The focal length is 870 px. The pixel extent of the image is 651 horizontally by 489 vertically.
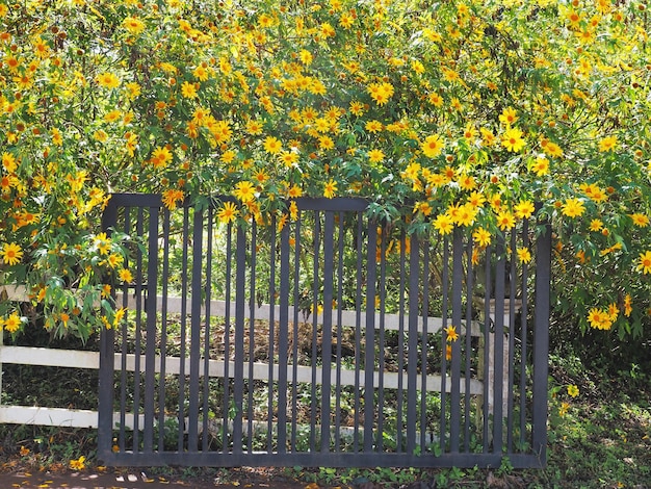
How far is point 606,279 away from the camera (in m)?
4.43

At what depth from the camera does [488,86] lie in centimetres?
448

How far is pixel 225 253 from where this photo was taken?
5.99 metres

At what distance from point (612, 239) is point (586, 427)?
1731 mm

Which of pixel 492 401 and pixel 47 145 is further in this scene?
pixel 492 401

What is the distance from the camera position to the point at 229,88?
4254mm

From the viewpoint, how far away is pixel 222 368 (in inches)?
190

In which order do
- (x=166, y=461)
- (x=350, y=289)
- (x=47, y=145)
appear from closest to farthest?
1. (x=47, y=145)
2. (x=166, y=461)
3. (x=350, y=289)

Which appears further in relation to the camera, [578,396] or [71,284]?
[578,396]

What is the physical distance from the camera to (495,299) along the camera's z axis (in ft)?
15.2

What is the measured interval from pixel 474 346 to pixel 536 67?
2.54 meters

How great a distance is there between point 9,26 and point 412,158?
1.99 metres

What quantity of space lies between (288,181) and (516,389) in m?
2.30

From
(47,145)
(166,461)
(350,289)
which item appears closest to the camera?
(47,145)

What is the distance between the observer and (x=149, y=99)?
14.1ft

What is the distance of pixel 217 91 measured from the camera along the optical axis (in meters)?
4.29

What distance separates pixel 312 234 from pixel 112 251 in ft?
4.95

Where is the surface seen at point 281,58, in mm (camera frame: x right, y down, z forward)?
(-221, -927, 4355)

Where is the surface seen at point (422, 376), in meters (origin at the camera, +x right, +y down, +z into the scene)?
(0.51, 0.69, 4.54)

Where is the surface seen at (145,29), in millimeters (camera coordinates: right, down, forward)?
(-857, -1020, 4145)

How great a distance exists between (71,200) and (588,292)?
2637 mm

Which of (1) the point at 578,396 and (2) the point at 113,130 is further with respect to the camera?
(1) the point at 578,396

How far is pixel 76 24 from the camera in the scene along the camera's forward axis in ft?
13.8
